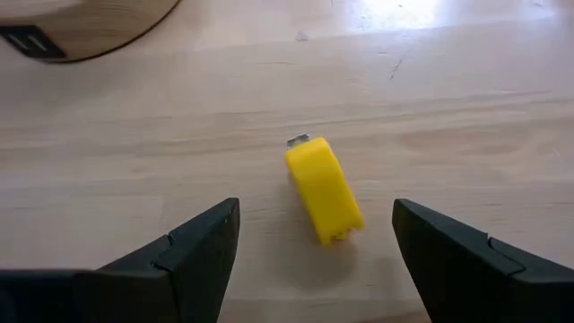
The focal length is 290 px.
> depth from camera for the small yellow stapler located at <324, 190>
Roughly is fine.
4 inches
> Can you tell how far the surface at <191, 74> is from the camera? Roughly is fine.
6 inches
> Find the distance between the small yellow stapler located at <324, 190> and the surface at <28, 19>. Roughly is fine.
7 inches
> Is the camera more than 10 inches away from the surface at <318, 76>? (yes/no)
No
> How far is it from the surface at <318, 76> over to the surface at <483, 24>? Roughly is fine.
4 inches
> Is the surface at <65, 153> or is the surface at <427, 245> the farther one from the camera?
The surface at <65, 153>
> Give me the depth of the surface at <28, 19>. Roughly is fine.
6 inches
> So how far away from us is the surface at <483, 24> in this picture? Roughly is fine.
6 inches
